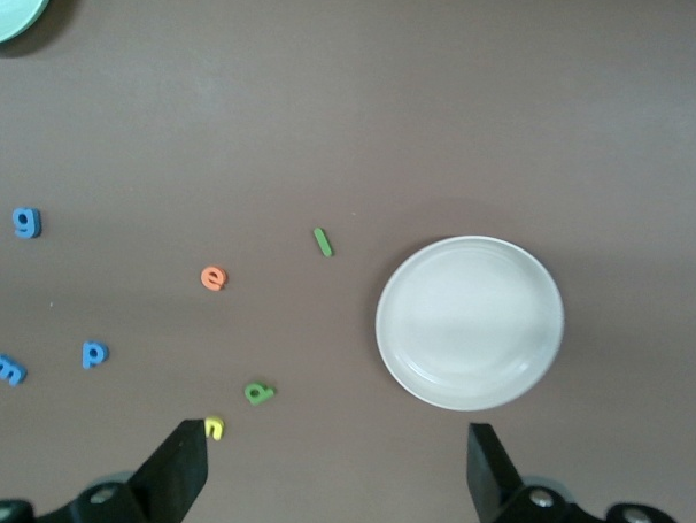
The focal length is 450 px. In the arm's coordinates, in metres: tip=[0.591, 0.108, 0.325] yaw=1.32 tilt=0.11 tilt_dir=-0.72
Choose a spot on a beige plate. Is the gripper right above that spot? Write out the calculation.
Beige plate: pixel (471, 322)
Where the gripper would land: (371, 261)
Gap right in the image ≈ 0.111 m
Gap up in the image ≈ -0.070 m
Image right, in the arm's axes = (cos(yaw), sin(yaw)) = (cos(1.32), sin(1.32)) = (0.248, 0.969)
Image up, in the arm's axes = (-sin(yaw), cos(yaw)) = (-0.969, 0.248)
Move = gap right × image right + gap up × image up = 0.111 × (0.248, 0.969) + (-0.070) × (-0.969, 0.248) = (0.095, 0.090) m
Goal = tip + move = (0.591, 0.108) + (0.095, 0.090) = (0.686, 0.198) m
Length of the move = √(0.095² + 0.090²) = 0.131 m
Lined up (within 0.02 m)? 0.131 ≥ 0.02, so no
